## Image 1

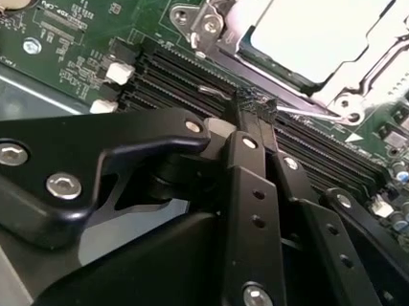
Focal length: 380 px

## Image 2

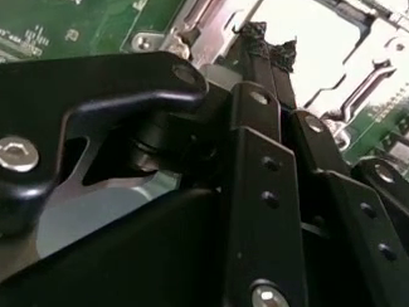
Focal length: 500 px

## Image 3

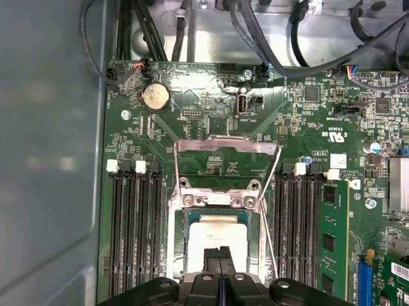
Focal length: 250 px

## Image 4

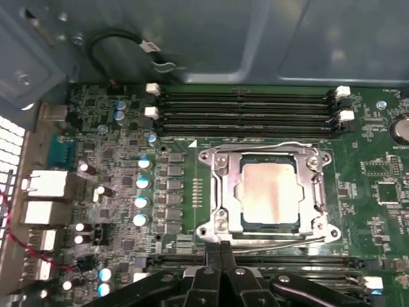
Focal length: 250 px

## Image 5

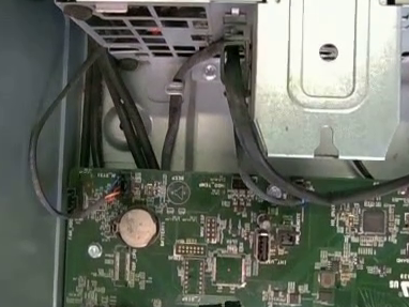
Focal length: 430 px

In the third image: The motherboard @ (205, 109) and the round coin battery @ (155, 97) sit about 39 mm from each other.
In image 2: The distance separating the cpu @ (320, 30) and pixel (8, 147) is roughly 131 mm.
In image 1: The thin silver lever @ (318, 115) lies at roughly 179 mm from the camera.
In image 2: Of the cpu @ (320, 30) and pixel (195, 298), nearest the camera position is pixel (195, 298).
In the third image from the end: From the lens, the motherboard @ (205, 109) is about 199 mm away.
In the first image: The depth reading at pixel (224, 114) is 157 mm.
